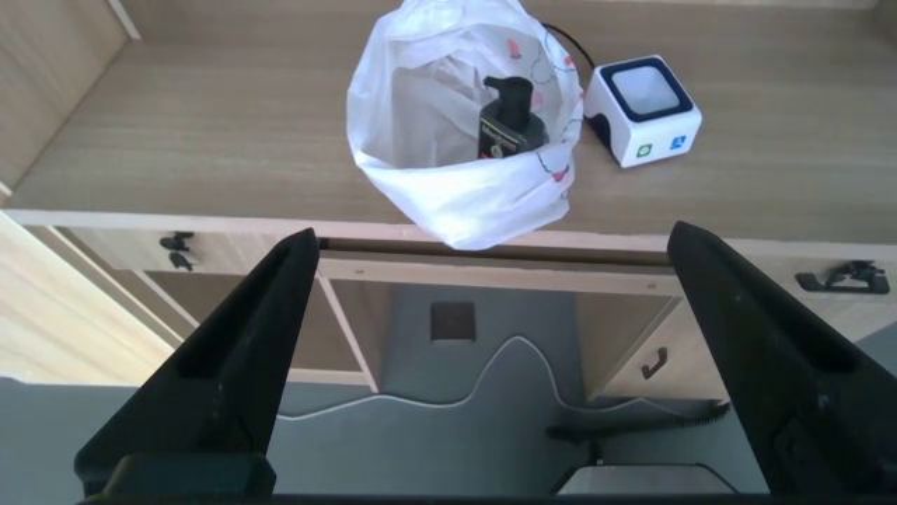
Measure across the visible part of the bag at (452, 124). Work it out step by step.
Physical span: about 23.9 cm
Endpoints: (348, 124), (580, 124)
Span in pixels = 580 - 348 = 232 px
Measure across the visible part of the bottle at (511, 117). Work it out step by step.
Physical span: about 5.6 cm
Endpoints: (480, 117), (538, 117)
Span in pixels = 538 - 480 = 58 px
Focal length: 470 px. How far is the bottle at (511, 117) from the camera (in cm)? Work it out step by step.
Depth = focal length * physical span / span in pixels = 470 * 5.6 / 58 = 45.4 cm
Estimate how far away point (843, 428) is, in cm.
7.2
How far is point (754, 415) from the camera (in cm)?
9.4
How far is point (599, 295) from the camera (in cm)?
104.1
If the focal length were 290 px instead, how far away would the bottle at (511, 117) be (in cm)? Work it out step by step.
Depth = focal length * physical span / span in pixels = 290 * 5.6 / 58 = 28.0 cm
